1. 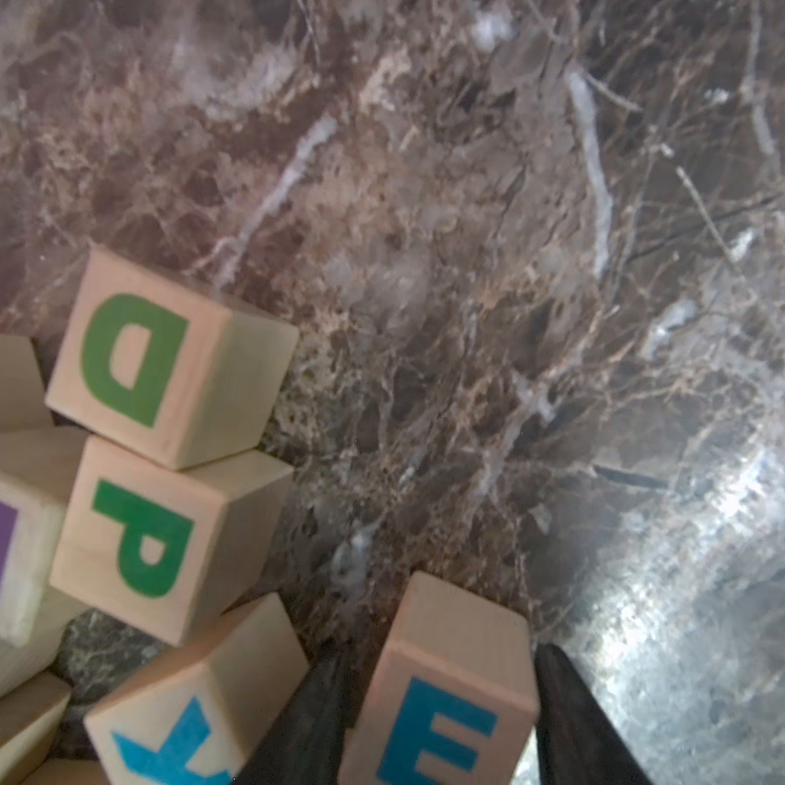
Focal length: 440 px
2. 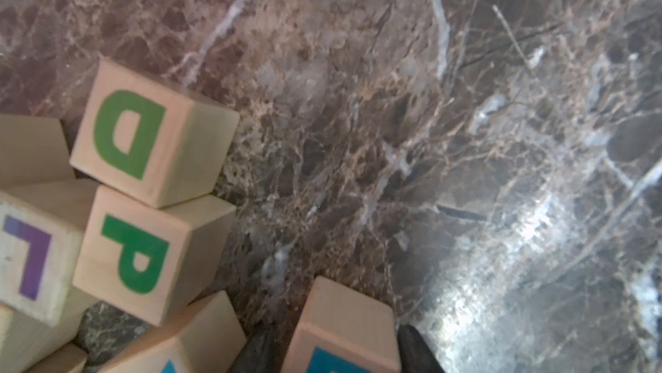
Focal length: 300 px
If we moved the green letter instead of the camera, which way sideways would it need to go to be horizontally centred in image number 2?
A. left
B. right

B.

